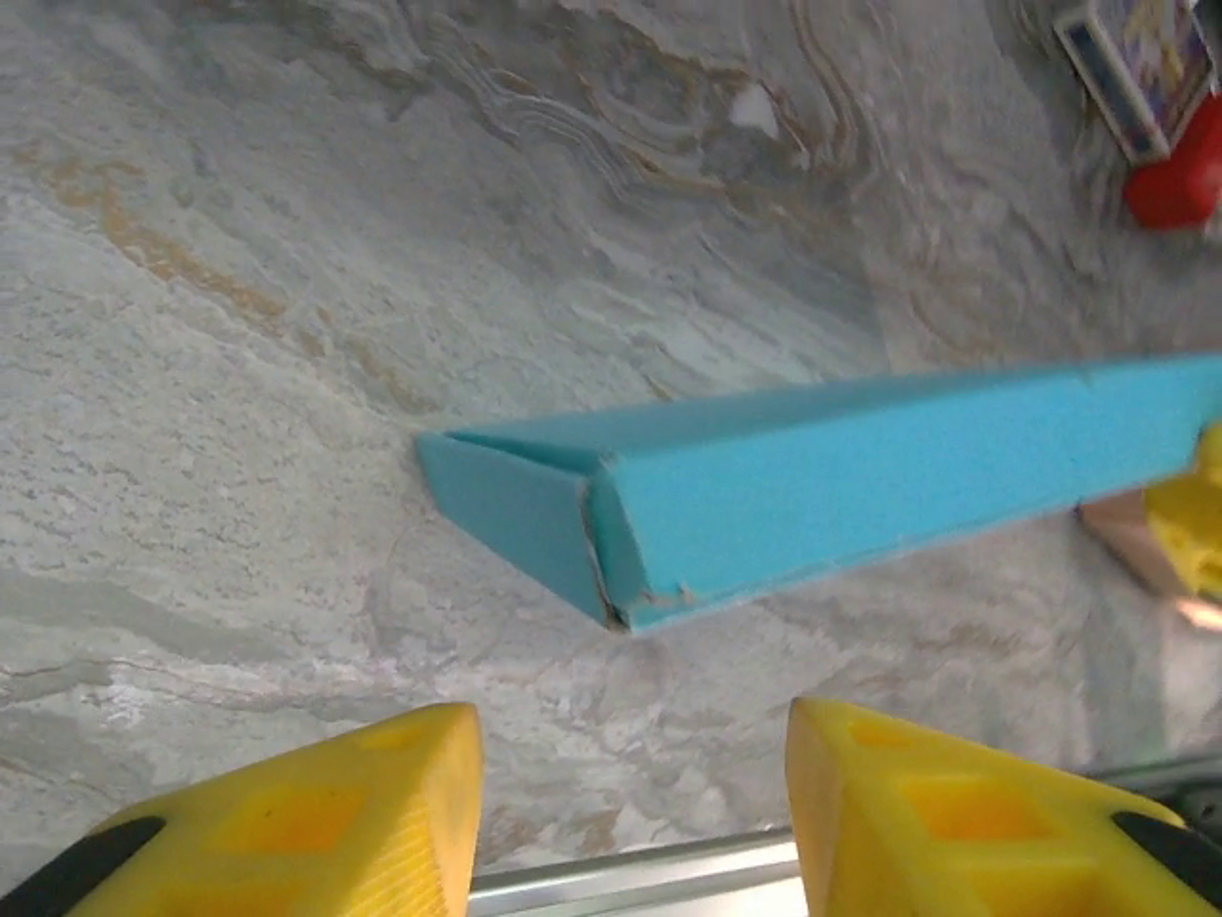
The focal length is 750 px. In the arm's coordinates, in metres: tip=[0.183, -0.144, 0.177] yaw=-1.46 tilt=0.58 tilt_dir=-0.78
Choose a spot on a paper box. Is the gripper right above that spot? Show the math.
Paper box: at (655, 514)
Spot straight below the gripper: (398, 526)
Gap right in the picture ≈ 0.019 m
Gap up in the picture ≈ 0.023 m
Picture right, in the arm's axes = (cos(yaw), sin(yaw)) = (cos(-1.46), sin(-1.46)) = (0.111, -0.994)
Picture up, in the arm's axes = (-sin(yaw), cos(yaw)) = (0.994, 0.111)
Move = gap right × picture right + gap up × picture up = 0.019 × (0.111, -0.994) + 0.023 × (0.994, 0.111) = (0.025, -0.016) m
Goal = tip + move = (0.183, -0.144) + (0.025, -0.016) = (0.208, -0.160) m
Distance to move = √(0.025² + (-0.016)²) = 0.030 m
Lined up (within 0.02 m)? 0.030 ≥ 0.02, so no
